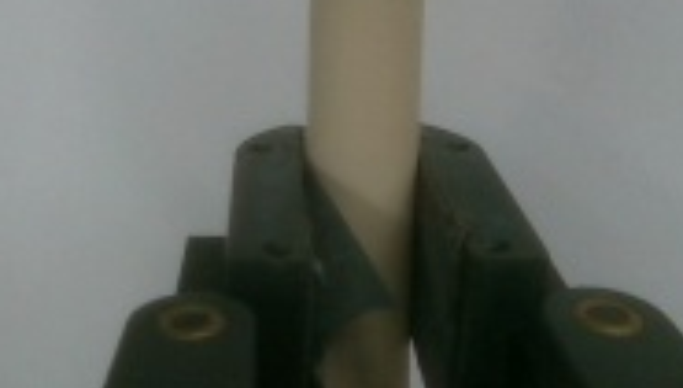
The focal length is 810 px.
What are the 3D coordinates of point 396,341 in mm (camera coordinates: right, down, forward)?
(6, 16, 89)

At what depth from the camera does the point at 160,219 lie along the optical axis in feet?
0.541

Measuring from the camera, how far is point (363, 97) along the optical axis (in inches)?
3.13

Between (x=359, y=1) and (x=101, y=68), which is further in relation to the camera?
(x=101, y=68)

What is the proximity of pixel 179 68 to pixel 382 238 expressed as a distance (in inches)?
3.92

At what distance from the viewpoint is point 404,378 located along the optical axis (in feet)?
0.298

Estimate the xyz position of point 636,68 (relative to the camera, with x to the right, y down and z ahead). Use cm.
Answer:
(6.1, -2.6, 17.2)

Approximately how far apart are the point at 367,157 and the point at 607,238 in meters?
0.098

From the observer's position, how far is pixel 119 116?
0.169 m

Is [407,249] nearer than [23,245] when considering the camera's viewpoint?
Yes

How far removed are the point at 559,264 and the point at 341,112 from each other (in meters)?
0.096

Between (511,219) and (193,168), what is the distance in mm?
102

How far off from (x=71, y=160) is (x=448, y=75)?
82 mm

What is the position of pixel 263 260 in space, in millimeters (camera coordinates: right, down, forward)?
(-7, 6, 70)

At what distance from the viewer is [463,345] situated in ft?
0.240

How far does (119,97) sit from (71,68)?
1.3 centimetres

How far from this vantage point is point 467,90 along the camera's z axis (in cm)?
17.0

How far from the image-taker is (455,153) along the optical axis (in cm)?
8.8

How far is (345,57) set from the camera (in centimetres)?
7.8

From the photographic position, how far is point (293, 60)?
17.2cm
